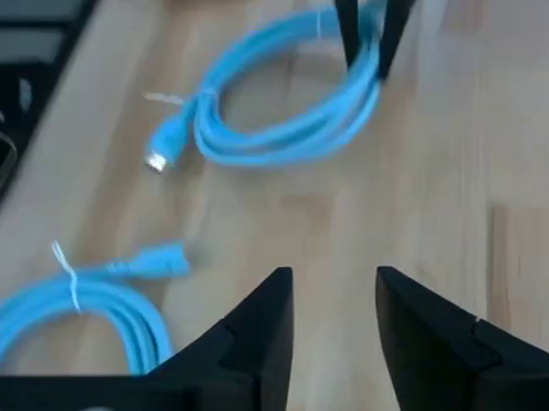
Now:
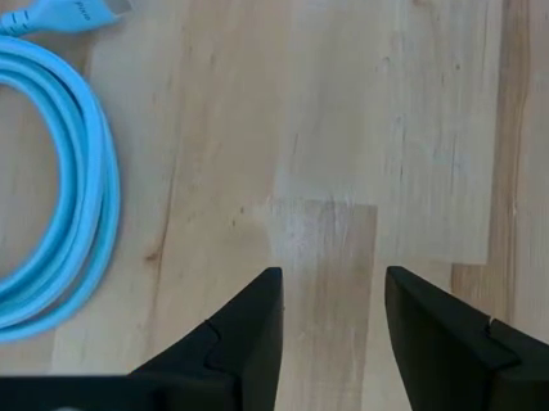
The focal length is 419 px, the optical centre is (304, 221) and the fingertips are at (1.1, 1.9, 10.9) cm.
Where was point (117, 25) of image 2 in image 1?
[190, 276]
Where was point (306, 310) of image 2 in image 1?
out of view
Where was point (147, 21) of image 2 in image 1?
[212, 272]
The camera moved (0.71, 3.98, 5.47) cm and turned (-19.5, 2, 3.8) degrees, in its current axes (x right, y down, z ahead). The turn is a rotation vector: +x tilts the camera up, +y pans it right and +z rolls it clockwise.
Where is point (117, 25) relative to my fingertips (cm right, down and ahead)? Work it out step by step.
In image 1: (190, 276)
Lens distortion: small
Without the rotation = (190, 276) rotated by (19.5, -2, -3.8) degrees = (172, 140)
Parallax in y = 140 - 25 = 115 px
Pixels from centre = 140 - 221 = -81 px
Depth = (focal length · move down - pixels from centre · move ahead) / parallax = (419 · 3.98 - (-81) · 5.47) / 115 = (1667.62 - (-443.07)) / 115 = 2110.69 / 115 = 18.4 cm
Right of the camera = (x - centre x) · depth / focal length = (117 - 304) · 18.4 / 419 = -8.2 cm
Down from the camera = (y - centre y) · depth / focal length = (25 - 221) · 18.4 / 419 = -8.6 cm
From the fingertips = (right, down, depth) - fingertips = (-8.2, -8.6, 18.4) - (1.1, 1.9, 10.9) = (-9.3, -10.5, 7.5) cm
Is that point where the fingertips would close? no
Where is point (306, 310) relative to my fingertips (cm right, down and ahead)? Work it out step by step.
In image 1: out of view, so can't triangulate
Estimated depth ≈ 16.4 cm
Right of the camera = (x - centre x) · depth / focal length = (306 - 304) · 16.4 / 419 = 0.1 cm
Down from the camera = (y - centre y) · depth / focal length = (310 - 221) · 16.4 / 419 = 3.5 cm
From the fingertips = (right, down, depth) - fingertips = (0.1, 3.5, 16.4) - (1.1, 1.9, 10.9) = (-1.0, 1.6, 5.5) cm
Is that point where the fingertips would close? no
